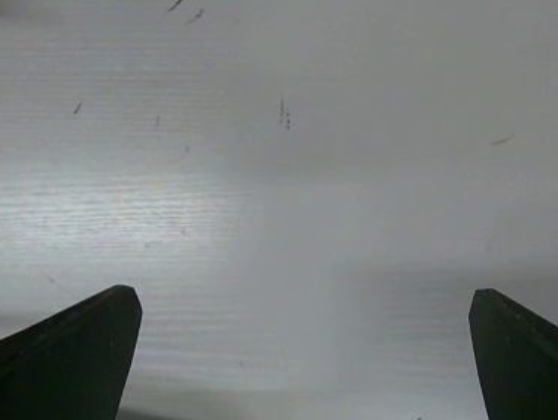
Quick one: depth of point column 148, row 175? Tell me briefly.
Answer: 0.338 m from the camera.
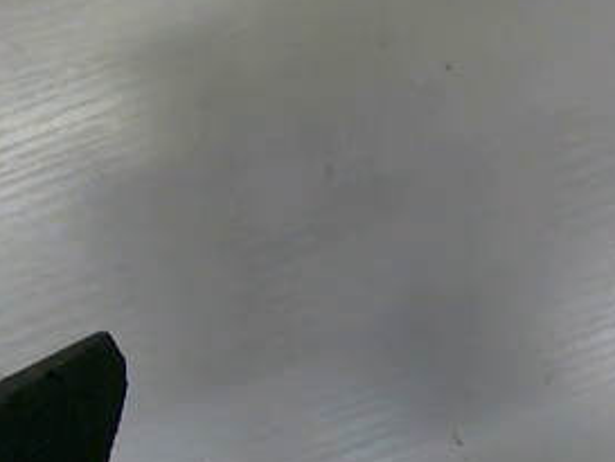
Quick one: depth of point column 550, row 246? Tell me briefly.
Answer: 0.293 m from the camera.
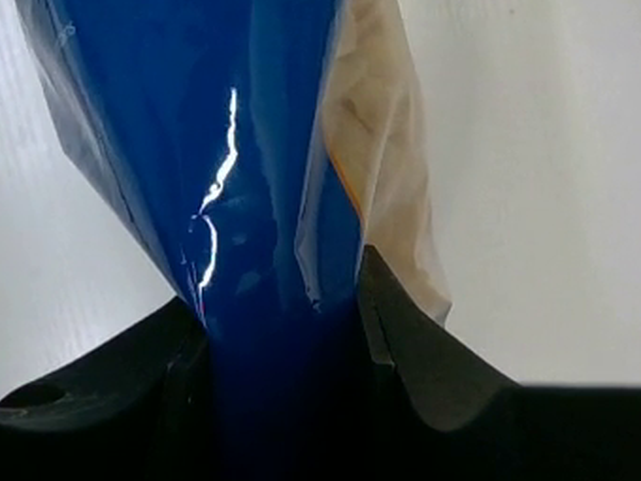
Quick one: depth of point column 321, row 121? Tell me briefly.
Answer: 0.112 m from the camera.
